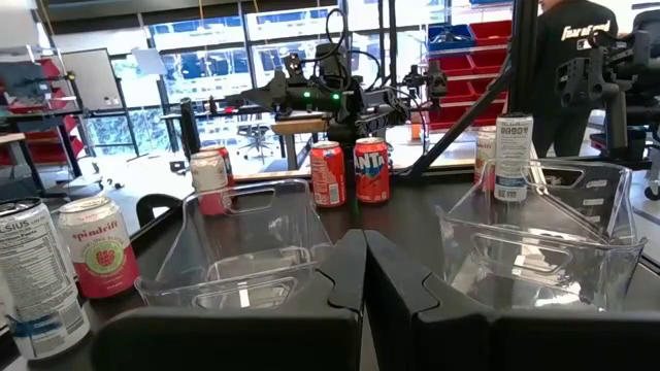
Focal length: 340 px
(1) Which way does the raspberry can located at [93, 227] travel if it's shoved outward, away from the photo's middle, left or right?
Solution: Left
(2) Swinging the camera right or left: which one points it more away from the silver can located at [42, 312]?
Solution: Right
